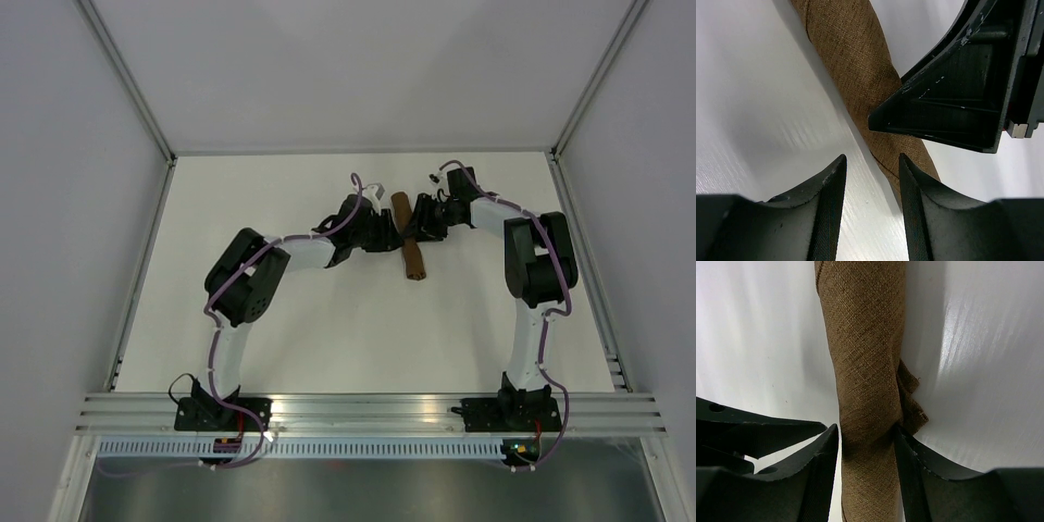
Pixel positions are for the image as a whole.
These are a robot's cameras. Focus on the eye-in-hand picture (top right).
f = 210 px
(1) Depth estimate for the spot at pixel x=1013, y=146, please. Roughly is fine. Answer in a sentence.
Solution: In camera coordinates, the spot at pixel x=1013, y=146 has a depth of 34 cm.
(2) So how far is the rolled napkin seen at x=853, y=48 from the spot at pixel x=831, y=138? Roughly is fine. Answer in a sentence.
Solution: Between the rolled napkin seen at x=853, y=48 and the spot at pixel x=831, y=138, the distance is 7 cm.
(3) The rolled napkin seen at x=853, y=48: less than 33 cm from camera? True or false?
Solution: True.
(4) is the spot at pixel x=961, y=166 closer than 50 cm to the camera
True or false?
Solution: True.
(5) Can you tell how far the spot at pixel x=827, y=200 is from the camera? Roughly is fine. Answer in a sentence.
Solution: Measured from the camera, the spot at pixel x=827, y=200 is 8 cm away.
(6) How far does the camera sit from the spot at pixel x=831, y=138? Roughly is fine. Answer in a sentence.
Solution: In this image, the depth of the spot at pixel x=831, y=138 is roughly 16 cm.
(7) In three-dimensional space, how far apart are the spot at pixel x=842, y=160 and the spot at pixel x=700, y=183? Roughly is fine. Answer in a sentence.
Solution: The distance separating the spot at pixel x=842, y=160 and the spot at pixel x=700, y=183 is roughly 8 cm.
